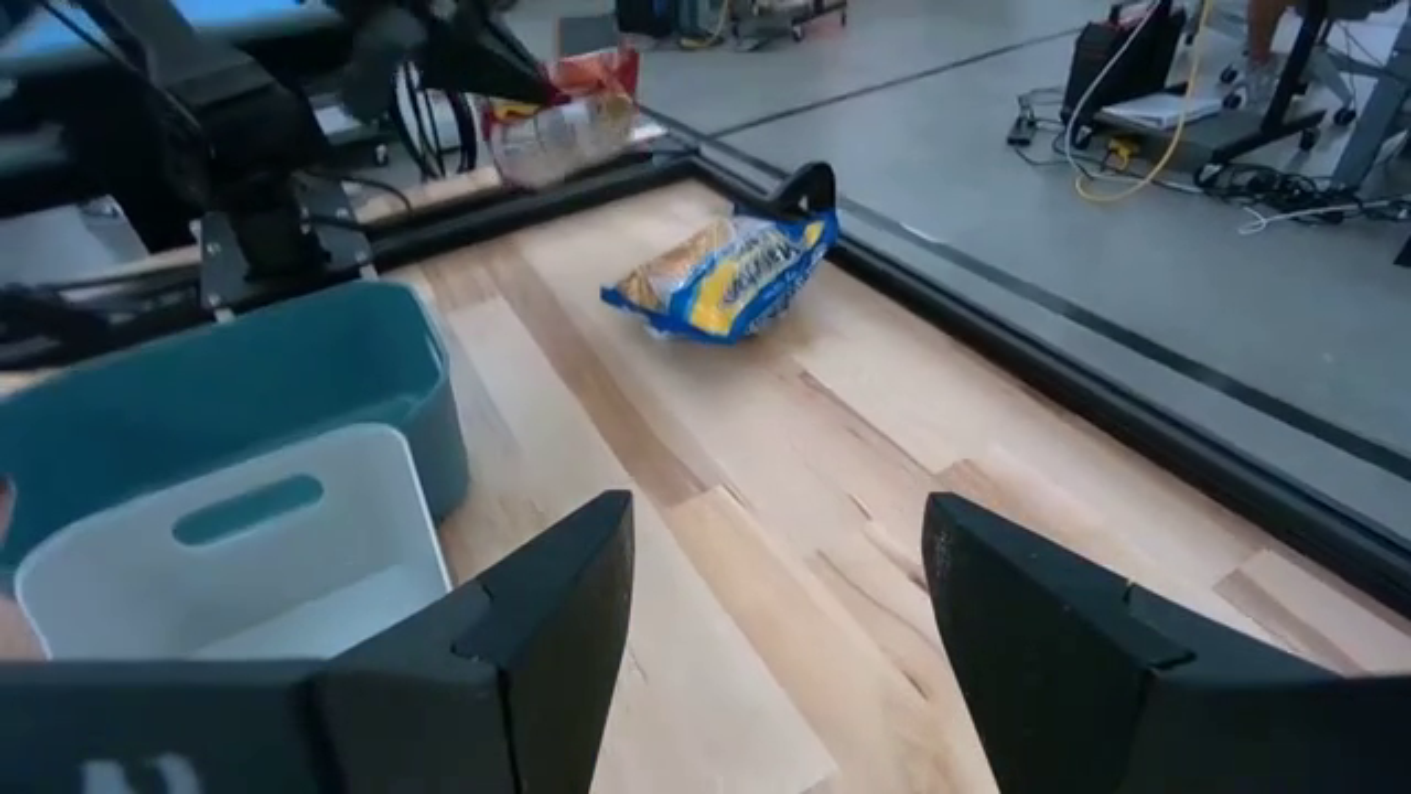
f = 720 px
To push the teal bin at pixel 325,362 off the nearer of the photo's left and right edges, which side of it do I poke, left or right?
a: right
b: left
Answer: a
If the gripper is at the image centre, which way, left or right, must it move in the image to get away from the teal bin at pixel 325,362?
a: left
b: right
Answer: b
